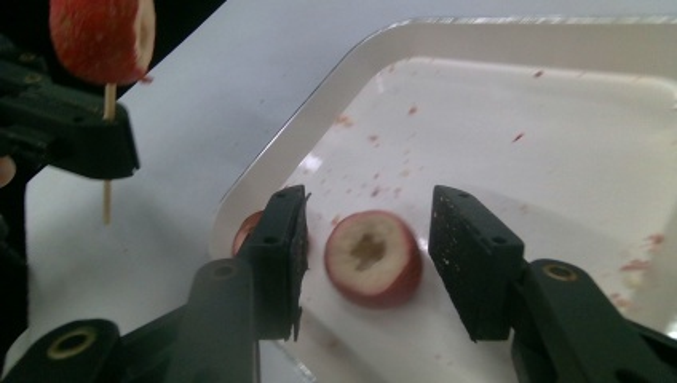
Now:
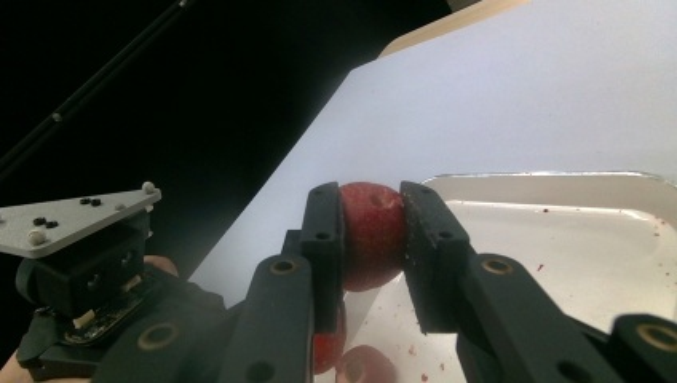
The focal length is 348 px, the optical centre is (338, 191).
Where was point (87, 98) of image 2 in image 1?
out of view
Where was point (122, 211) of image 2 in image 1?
out of view
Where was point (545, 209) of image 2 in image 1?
[539, 73]
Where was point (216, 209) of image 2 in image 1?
hidden
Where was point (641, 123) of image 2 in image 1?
out of view
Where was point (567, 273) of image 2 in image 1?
[552, 147]
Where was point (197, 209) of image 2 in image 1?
hidden
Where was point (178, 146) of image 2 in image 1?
out of view
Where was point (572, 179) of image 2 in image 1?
[591, 30]
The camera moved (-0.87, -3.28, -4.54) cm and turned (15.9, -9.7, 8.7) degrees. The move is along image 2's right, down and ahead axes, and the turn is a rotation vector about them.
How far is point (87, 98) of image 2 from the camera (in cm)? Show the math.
Match in image 1: out of view, so can't triangulate
Estimated depth ≈ 90.9 cm
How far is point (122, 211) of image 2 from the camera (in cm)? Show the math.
Match in image 1: out of view, so can't triangulate
Estimated depth ≈ 16.2 cm
